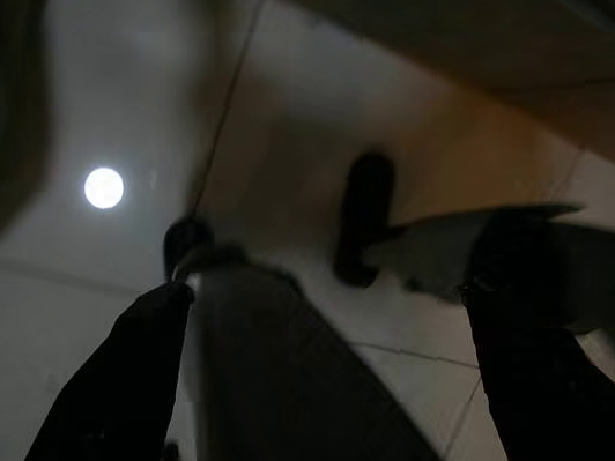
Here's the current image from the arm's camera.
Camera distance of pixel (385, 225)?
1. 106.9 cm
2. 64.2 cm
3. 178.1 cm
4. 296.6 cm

2.

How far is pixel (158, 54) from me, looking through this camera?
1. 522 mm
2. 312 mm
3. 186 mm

1.

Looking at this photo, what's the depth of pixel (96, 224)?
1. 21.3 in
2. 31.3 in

1.

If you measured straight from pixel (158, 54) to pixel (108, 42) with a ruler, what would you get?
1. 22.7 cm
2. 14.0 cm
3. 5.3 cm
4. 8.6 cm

3.

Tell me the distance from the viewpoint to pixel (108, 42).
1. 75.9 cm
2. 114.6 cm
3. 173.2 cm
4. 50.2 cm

4.

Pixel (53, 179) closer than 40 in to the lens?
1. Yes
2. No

1.

